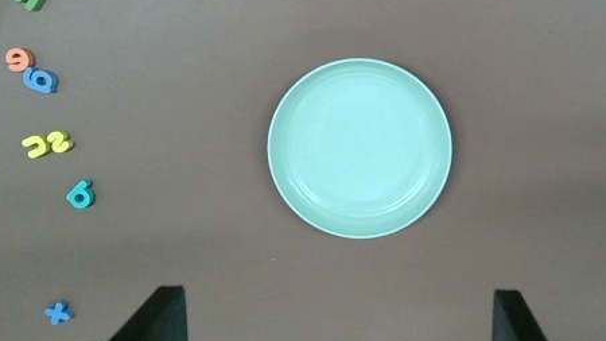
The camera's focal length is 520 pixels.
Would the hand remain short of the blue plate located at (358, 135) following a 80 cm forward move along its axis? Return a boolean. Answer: False
